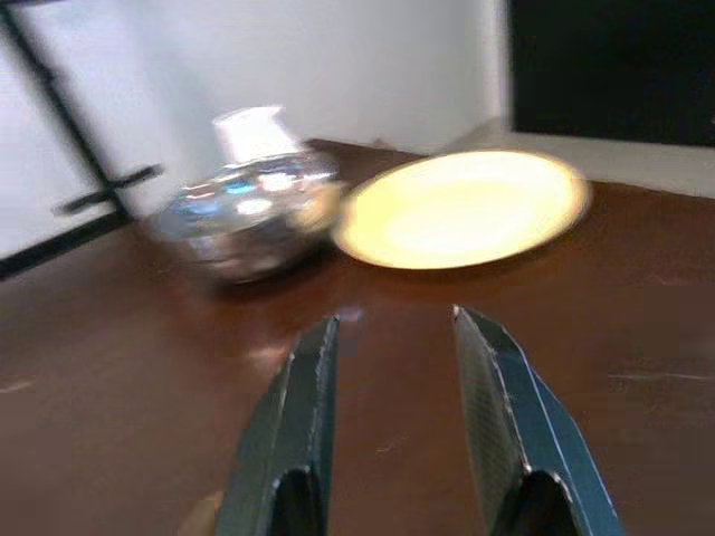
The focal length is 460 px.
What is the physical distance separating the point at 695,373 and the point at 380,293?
197 mm

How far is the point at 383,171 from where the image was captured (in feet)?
1.840

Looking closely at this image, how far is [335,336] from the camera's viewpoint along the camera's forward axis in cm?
9.9

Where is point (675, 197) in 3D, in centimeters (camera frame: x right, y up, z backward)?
(23.8, 5.3, -34.2)

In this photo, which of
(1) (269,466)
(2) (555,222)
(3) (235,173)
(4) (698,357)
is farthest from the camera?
(3) (235,173)

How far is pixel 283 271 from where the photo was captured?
15.40 inches

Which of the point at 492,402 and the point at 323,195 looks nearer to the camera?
the point at 492,402

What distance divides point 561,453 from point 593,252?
0.916 feet

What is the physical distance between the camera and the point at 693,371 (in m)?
0.210

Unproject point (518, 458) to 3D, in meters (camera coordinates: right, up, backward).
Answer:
(0.023, -0.028, -0.066)

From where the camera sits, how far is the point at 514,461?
0.219 ft

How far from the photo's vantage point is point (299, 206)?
1.223 ft

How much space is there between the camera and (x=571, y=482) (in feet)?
0.206

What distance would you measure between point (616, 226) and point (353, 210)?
9.19 inches

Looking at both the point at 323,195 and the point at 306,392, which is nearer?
the point at 306,392

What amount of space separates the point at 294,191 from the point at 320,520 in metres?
0.389

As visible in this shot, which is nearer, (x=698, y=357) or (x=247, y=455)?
(x=247, y=455)

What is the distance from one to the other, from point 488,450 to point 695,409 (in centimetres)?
17.3

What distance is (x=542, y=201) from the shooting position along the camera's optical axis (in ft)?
1.249

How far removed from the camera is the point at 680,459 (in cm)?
17.8

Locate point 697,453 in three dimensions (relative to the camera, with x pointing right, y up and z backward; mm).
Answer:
(132, -74, -178)

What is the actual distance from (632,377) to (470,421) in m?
0.169

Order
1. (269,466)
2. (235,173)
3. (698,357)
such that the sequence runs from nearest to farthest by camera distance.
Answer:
(269,466), (698,357), (235,173)
